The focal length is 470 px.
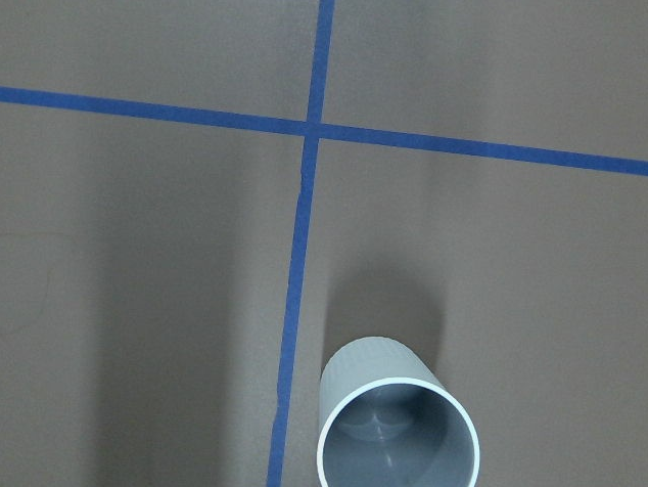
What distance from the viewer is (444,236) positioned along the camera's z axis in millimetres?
325

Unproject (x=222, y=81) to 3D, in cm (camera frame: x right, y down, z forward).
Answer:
(-6.8, -10.8, 31.4)

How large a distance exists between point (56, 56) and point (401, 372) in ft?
0.966

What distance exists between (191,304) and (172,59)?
0.163 meters

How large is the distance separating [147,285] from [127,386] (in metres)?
0.071

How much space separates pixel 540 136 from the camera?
0.324 metres

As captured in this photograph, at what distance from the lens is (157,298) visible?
0.321 meters

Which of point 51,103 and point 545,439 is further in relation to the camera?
point 545,439

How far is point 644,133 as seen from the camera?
327mm

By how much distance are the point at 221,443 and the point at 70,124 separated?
239 millimetres

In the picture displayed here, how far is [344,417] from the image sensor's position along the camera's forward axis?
320 mm

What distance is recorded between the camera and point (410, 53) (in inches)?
12.46

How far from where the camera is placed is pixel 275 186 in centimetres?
31.9

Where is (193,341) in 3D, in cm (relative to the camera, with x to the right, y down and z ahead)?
(-8.9, 6.7, 32.3)

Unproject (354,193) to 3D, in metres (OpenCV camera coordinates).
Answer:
(0.021, -0.034, 0.322)

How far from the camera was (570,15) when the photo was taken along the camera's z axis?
0.318 meters

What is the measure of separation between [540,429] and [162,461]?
26.7 centimetres

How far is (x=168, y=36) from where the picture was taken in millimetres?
310

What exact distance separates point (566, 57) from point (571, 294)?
6.42 inches

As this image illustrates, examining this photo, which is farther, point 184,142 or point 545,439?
point 545,439
